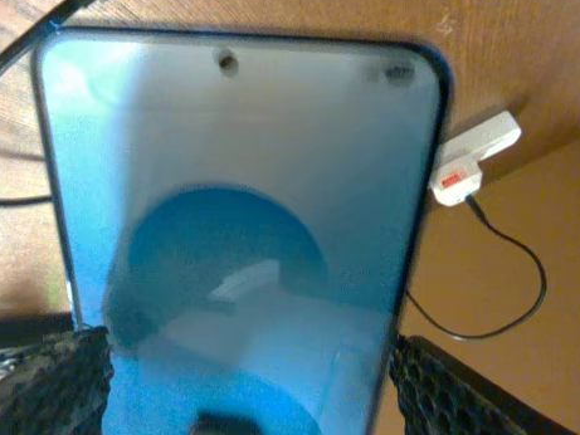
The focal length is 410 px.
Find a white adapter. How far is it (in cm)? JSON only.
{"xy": [456, 181], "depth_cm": 42.3}
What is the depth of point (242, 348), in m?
0.095
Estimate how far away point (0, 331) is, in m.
0.425
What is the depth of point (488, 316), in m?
0.720
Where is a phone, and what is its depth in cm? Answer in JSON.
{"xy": [240, 145], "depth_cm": 7.6}
